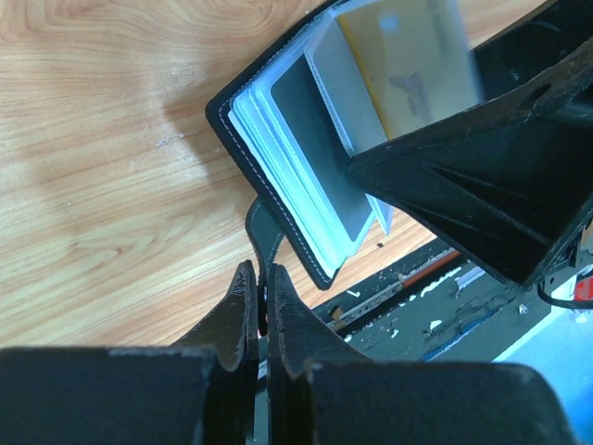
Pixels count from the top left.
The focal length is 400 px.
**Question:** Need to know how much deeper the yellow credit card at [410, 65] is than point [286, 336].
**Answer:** 10.7 cm more distance.

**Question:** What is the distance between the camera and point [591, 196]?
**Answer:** 11.2 cm.

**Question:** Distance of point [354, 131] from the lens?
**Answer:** The depth is 18.3 cm.

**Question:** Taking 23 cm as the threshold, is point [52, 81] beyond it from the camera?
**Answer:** no

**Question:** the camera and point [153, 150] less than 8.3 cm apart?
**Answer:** no

